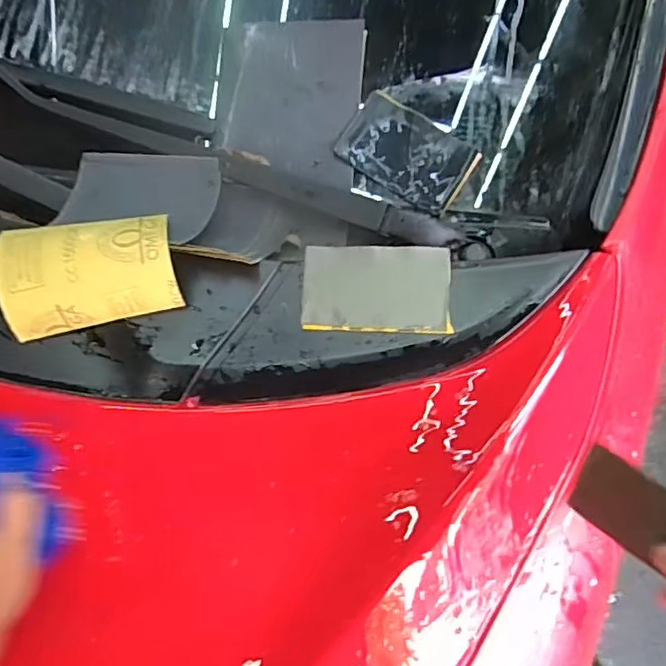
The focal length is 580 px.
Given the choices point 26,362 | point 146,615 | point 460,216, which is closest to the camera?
point 146,615

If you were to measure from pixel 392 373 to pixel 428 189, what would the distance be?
0.607 feet

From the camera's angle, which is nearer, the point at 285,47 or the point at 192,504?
the point at 192,504

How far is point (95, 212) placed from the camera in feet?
1.751

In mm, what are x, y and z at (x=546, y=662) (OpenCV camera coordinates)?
(177, 274, 477)

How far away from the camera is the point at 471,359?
0.464 meters

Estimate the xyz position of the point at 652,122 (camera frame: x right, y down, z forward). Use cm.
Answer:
(26.2, -17.2, 49.4)

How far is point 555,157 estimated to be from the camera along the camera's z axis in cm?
53.6

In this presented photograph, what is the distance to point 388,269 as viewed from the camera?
1.561 feet

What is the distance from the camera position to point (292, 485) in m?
0.443

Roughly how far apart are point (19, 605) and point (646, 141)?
0.597 meters

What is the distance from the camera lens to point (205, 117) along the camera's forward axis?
1.851 ft

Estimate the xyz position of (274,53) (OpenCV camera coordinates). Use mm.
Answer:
(-55, -263, 555)

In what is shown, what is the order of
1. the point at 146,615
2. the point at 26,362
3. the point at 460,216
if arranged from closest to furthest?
1. the point at 146,615
2. the point at 26,362
3. the point at 460,216

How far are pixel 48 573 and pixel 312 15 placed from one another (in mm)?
536

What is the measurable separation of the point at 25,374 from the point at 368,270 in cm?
29.5

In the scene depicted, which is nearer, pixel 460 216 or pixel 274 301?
pixel 274 301

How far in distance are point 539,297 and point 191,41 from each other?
1.360 ft

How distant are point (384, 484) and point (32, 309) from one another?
0.313 meters

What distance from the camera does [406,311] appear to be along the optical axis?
0.469 meters

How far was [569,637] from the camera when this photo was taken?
48.8 centimetres

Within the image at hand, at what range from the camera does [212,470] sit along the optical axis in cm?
44.0

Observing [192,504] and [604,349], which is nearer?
[192,504]
